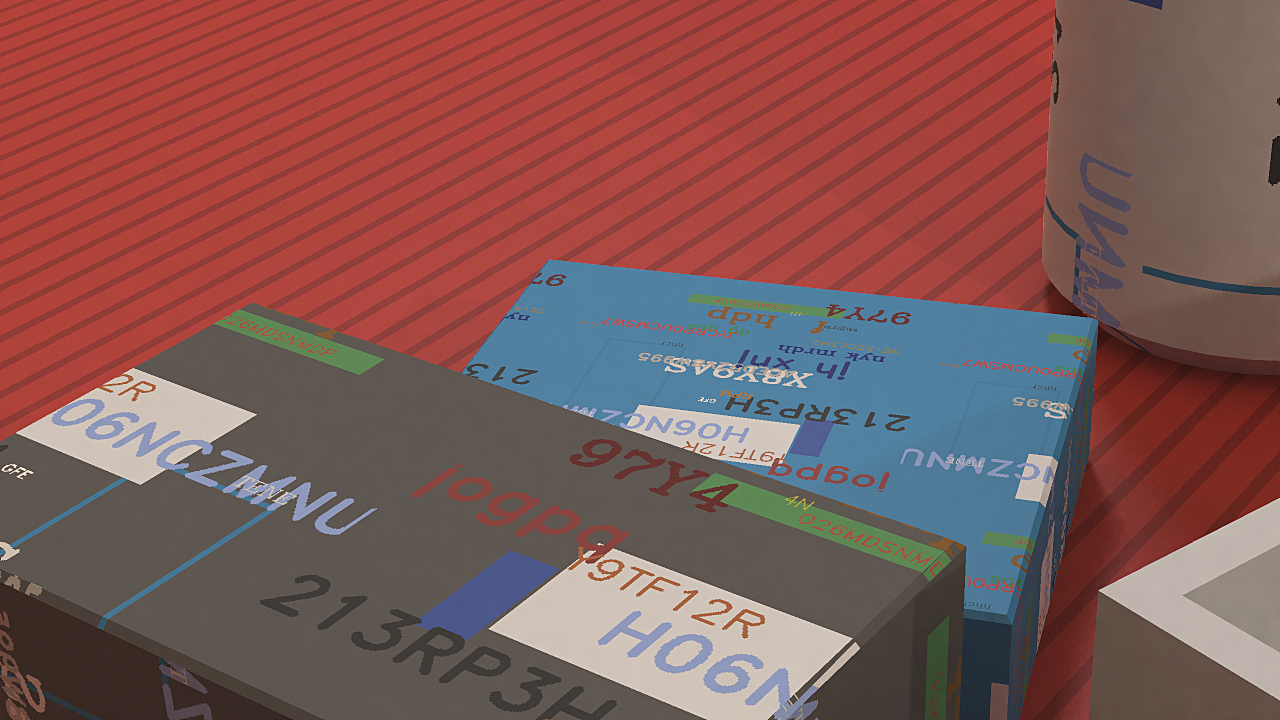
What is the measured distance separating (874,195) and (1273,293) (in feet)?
0.328

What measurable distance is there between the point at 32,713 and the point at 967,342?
0.516ft

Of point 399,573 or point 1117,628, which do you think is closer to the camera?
point 1117,628

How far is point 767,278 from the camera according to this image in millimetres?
407

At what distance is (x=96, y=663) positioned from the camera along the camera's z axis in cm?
21.3

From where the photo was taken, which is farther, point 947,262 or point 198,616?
point 947,262

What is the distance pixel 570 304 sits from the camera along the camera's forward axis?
13.64 inches

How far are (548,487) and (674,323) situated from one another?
115 millimetres

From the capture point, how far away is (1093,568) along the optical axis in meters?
0.323

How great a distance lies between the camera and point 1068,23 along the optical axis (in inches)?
14.38

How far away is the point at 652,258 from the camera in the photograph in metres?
0.416

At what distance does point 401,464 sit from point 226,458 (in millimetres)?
19

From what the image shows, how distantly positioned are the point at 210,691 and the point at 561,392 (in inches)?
4.93

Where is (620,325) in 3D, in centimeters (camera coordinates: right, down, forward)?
(-0.3, -0.5, 34.0)

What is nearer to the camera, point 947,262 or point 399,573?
point 399,573

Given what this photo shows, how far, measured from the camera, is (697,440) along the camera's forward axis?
0.309 m

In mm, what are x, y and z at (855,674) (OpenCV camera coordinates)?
(20, 29, 204)

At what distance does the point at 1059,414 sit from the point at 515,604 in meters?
0.125

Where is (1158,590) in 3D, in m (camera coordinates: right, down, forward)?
(0.043, 0.019, 0.188)

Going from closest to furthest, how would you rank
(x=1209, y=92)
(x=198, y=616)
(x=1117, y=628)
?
(x=1117, y=628) → (x=198, y=616) → (x=1209, y=92)

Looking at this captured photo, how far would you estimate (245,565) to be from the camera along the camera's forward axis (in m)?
0.217

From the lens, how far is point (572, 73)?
0.499 metres

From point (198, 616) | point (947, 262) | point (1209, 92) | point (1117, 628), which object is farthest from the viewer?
point (947, 262)
